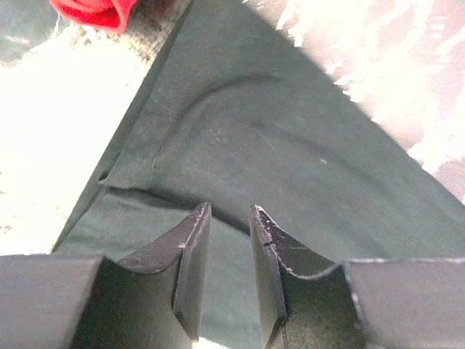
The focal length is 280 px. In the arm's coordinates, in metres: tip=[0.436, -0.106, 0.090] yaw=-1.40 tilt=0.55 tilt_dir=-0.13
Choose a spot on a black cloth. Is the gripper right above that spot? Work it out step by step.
Black cloth: pixel (235, 123)
Where the gripper would land: (213, 168)
Error right in the image ≈ 0.016 m
Error up in the image ≈ 0.035 m
Image right, in the arm's axes = (cos(yaw), sin(yaw)) = (cos(-1.40), sin(-1.40)) = (0.170, -0.985)
Image up, in the arm's axes = (-sin(yaw), cos(yaw)) = (0.985, 0.170)
Move = error right × image right + error up × image up = 0.016 × (0.170, -0.985) + 0.035 × (0.985, 0.170) = (0.037, -0.010) m
Target = tip + move = (0.436, -0.106) + (0.037, -0.010) = (0.473, -0.116) m
Length of the move = √(0.037² + (-0.010)²) = 0.038 m
Lined up (within 0.02 m)? 0.038 ≥ 0.02, so no
